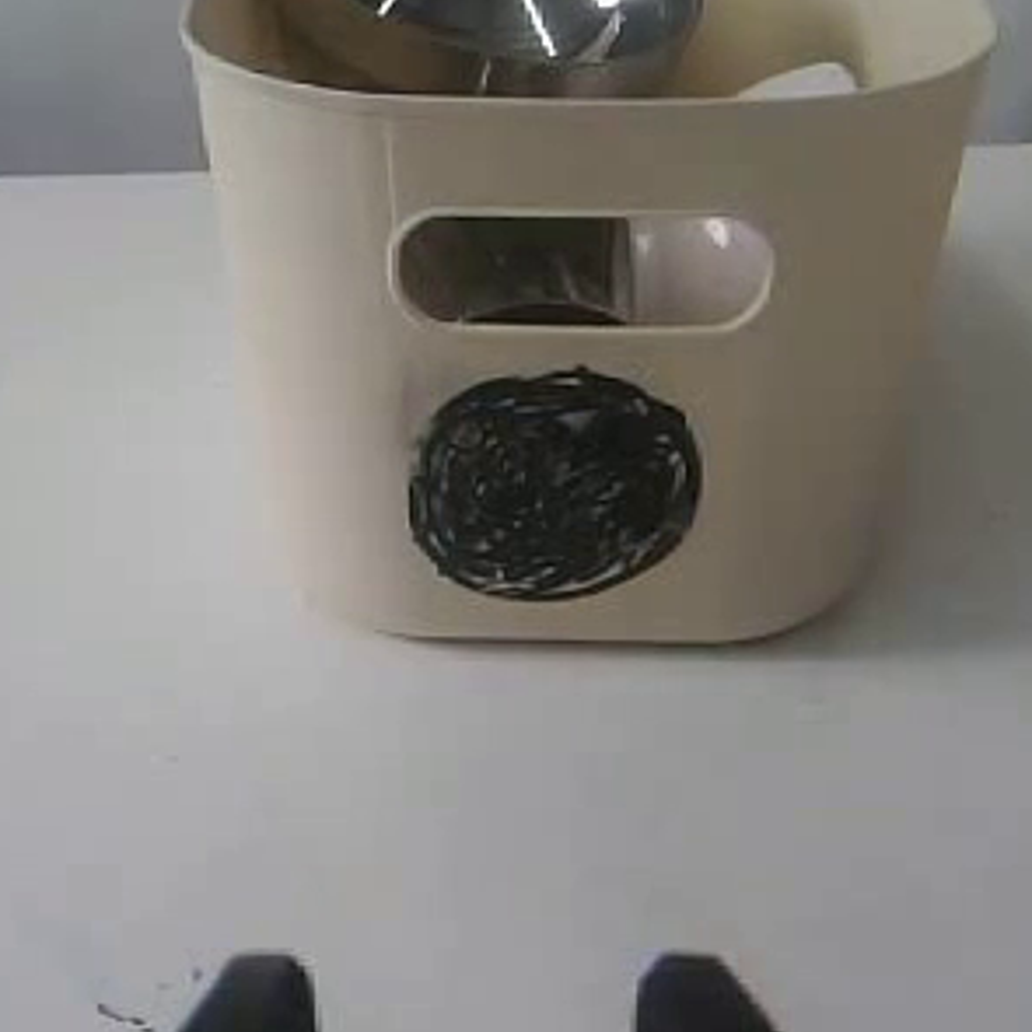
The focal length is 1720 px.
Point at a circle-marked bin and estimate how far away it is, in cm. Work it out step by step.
Position in the image: (655, 484)
Endpoints: (229, 250), (939, 250)
Apparent size = 939 − 229 = 710 px
Actual size ≈ 14.8 cm
Distance from the camera = focal length × actual size / apparent size = 1720 × 14.8 / 710 = 35.9 cm
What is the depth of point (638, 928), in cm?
34.7
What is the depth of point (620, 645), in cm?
42.7
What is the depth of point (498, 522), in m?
0.384
